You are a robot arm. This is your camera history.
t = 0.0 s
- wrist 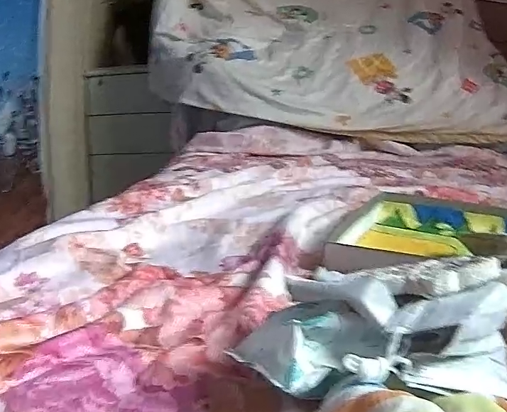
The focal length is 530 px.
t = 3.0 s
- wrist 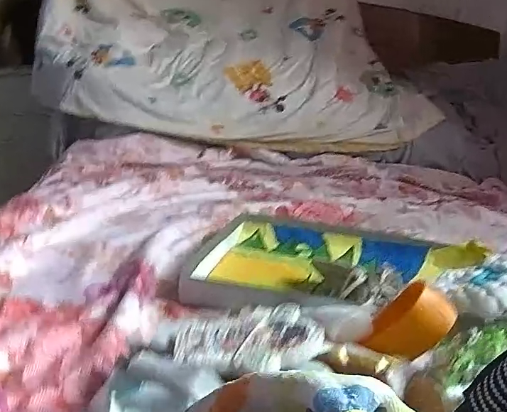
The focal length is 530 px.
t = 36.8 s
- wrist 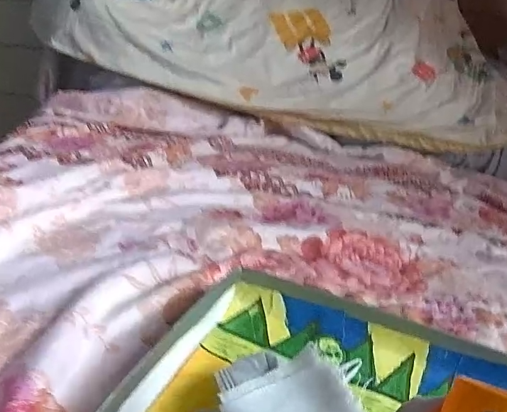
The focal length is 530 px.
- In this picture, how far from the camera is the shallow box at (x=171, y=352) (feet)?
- About 1.2 feet.
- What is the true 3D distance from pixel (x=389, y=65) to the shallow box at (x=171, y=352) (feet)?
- About 2.6 feet.
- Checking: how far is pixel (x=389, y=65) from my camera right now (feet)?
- About 3.2 feet.
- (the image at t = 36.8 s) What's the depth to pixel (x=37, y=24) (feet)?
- About 3.4 feet.
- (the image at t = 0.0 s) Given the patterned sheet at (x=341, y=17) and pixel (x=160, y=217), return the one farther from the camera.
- The patterned sheet at (x=341, y=17).
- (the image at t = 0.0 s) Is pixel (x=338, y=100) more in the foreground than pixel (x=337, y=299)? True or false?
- False.
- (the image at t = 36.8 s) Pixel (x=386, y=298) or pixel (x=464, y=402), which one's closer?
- Pixel (x=464, y=402).
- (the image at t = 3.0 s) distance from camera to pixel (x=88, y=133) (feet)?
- About 4.4 feet.
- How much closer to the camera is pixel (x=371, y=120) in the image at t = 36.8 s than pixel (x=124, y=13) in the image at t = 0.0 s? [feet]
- 2.8 feet.
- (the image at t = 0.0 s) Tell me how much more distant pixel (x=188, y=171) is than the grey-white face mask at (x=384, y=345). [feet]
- About 2.7 feet.
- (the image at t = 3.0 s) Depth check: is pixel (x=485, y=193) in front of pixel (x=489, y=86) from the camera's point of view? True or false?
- True.
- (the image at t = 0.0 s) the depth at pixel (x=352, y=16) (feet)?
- About 5.0 feet.
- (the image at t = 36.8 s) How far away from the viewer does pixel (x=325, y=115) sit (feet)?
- About 3.2 feet.
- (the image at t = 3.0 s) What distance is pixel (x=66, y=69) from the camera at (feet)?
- About 4.3 feet.
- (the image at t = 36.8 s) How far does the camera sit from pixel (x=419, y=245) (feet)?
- About 2.2 feet.
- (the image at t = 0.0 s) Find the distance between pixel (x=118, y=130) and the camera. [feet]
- About 5.8 feet.
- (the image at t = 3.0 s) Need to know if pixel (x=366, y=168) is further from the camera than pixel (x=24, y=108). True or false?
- False.
